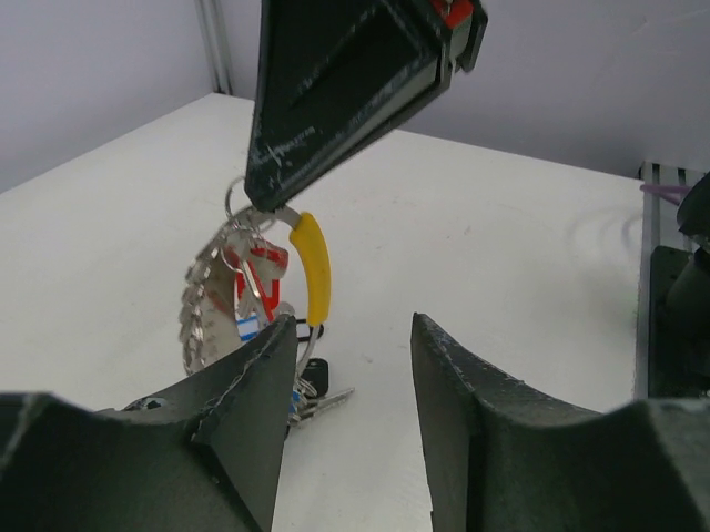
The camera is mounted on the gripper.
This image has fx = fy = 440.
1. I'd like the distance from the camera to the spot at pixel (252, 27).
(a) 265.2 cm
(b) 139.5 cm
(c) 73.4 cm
c
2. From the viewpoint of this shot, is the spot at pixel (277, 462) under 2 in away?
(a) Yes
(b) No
b
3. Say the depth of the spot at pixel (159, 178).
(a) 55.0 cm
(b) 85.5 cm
a
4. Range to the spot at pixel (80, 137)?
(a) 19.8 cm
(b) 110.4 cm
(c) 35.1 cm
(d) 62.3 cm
d
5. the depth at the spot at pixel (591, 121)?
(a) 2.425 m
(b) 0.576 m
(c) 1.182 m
b
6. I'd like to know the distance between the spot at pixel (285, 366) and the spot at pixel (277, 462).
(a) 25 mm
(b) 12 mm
a
